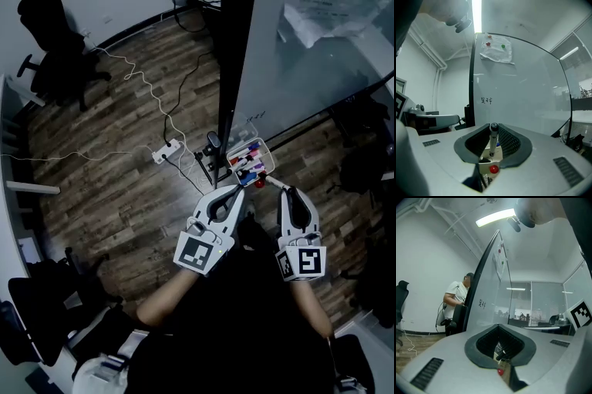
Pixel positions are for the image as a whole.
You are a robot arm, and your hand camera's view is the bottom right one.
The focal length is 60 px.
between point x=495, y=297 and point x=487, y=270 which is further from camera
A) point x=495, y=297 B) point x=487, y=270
A)

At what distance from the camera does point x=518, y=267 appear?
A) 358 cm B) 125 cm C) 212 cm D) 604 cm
C)

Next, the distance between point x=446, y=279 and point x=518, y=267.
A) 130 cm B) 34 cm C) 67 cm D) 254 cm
D)

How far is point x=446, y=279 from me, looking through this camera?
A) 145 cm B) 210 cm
A)

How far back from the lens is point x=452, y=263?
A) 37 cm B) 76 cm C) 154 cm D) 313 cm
C)

